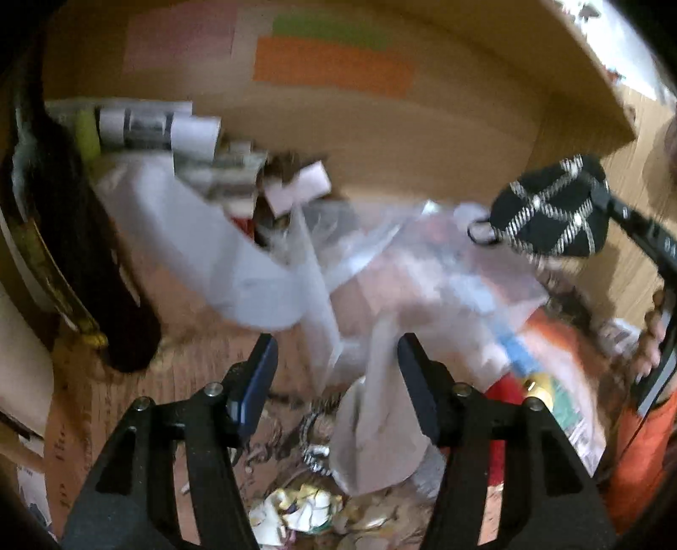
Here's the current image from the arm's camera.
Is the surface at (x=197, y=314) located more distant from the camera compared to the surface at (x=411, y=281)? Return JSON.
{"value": false}
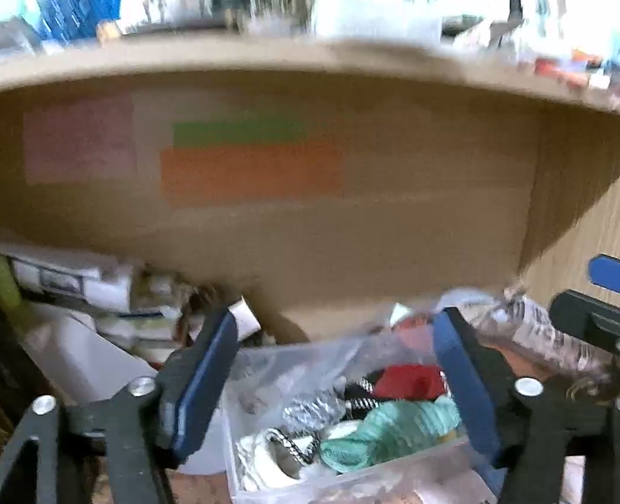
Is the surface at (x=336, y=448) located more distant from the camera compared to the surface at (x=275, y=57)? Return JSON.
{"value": true}
